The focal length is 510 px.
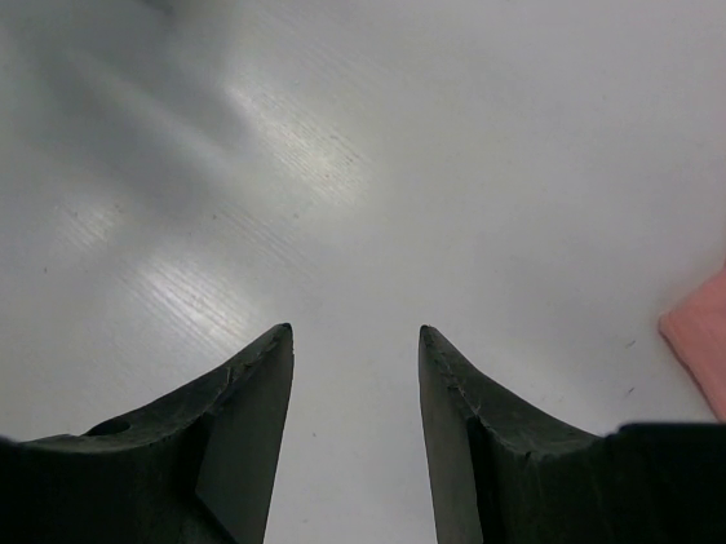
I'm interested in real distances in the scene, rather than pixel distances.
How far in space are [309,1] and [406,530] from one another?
414 mm

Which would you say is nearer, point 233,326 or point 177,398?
point 177,398

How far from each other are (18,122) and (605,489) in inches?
19.15

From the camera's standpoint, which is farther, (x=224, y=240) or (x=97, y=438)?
(x=224, y=240)

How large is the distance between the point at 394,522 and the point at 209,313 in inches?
8.48

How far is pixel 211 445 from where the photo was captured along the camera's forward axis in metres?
0.076

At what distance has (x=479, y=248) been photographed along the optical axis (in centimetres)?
38.4

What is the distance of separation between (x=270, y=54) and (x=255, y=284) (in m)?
0.178

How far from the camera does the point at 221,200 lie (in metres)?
0.394

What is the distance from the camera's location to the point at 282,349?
0.132 m

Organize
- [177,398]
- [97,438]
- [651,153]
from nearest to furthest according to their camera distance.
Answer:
[97,438] < [177,398] < [651,153]

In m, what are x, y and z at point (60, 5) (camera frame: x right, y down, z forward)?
(-0.238, -0.210, 0.401)

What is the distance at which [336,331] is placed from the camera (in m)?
0.390

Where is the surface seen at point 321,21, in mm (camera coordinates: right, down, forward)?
(-32, -193, 390)

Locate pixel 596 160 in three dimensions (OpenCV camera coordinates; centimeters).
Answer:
(17.6, -8.4, 37.9)

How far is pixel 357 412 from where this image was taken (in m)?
0.390

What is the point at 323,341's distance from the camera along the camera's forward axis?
391 millimetres

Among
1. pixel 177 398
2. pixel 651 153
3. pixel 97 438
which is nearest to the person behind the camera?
pixel 97 438

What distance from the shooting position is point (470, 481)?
70 mm

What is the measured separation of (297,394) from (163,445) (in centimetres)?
33.7

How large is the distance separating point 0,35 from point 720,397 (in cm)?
61.8

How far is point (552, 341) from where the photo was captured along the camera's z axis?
38.1 centimetres

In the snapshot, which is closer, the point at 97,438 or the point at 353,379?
the point at 97,438
